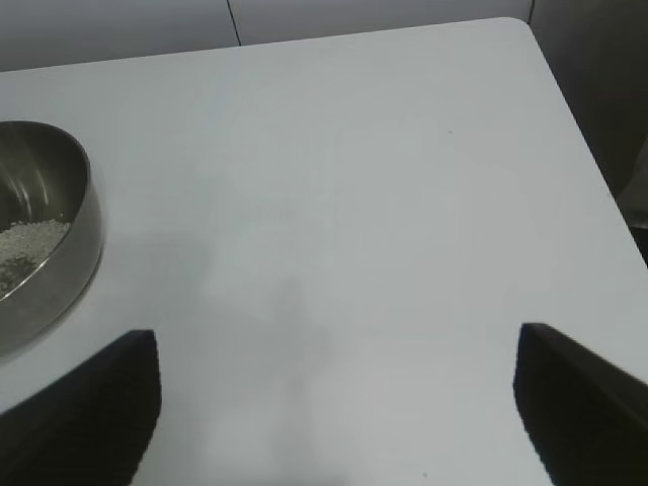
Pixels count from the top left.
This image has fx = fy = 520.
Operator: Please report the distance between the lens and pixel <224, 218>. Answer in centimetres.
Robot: Approximately 43.0 centimetres.
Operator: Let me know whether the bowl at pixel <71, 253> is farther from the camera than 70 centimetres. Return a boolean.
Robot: False
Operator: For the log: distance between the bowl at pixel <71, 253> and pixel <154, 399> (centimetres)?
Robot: Approximately 27.6 centimetres.
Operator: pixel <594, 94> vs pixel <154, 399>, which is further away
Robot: Pixel <594, 94>.
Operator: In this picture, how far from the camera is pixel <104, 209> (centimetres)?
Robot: Approximately 44.7 centimetres.
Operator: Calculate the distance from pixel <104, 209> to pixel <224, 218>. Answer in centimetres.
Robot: Approximately 10.7 centimetres.
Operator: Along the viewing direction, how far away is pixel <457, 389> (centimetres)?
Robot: Approximately 31.9 centimetres.
